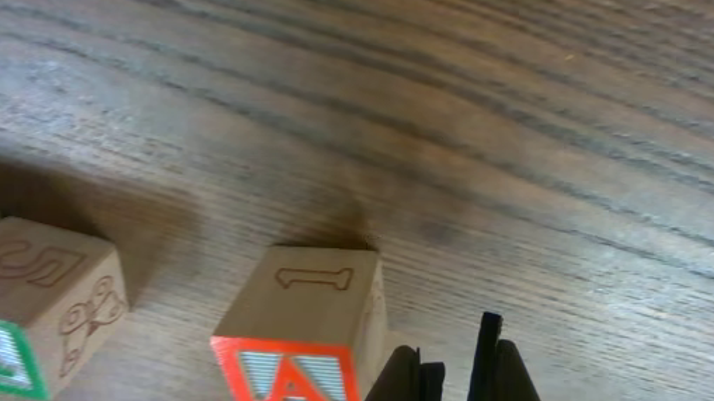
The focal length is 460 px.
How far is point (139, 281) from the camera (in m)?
0.129
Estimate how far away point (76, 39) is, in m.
0.092
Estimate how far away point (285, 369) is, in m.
0.099
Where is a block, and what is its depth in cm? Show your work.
Position in the image: (54, 302)
Edge pixels: (54, 227), (54, 396)
Span in the image = 396 - 227 = 169 px
Actual span ≈ 4.2 cm
Depth = focal length · actual span / span in the image = 460 · 4.2 / 169 = 11.4 cm
